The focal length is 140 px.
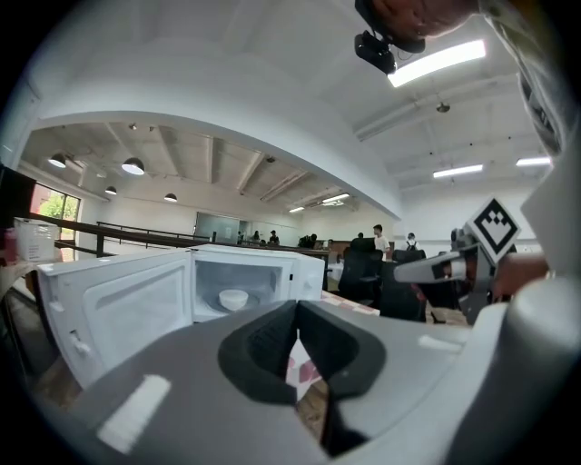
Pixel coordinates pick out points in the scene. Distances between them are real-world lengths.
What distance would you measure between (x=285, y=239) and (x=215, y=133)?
5.000m

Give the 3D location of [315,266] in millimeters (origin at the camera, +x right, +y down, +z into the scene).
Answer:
(81, 119, 457)

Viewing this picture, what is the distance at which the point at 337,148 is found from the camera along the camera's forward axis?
2.052 metres

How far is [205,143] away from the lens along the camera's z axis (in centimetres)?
318.9

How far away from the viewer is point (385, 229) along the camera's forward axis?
4.421 m

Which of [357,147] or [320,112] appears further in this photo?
[357,147]

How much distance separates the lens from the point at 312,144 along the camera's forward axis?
175.6 centimetres

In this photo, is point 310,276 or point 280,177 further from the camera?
point 280,177

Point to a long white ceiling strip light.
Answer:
(437, 63)

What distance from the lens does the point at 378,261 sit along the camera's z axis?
1352mm

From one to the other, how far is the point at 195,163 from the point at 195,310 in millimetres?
5607

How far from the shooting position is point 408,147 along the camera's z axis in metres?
2.426

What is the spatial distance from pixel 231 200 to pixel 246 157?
2.357m

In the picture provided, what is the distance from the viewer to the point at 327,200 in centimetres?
515.8

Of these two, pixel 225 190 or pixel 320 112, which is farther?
pixel 225 190

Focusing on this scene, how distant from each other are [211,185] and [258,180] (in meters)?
2.100

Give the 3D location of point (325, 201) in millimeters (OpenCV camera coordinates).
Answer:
(1319, -1201, 5204)

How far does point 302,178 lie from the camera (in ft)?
14.630
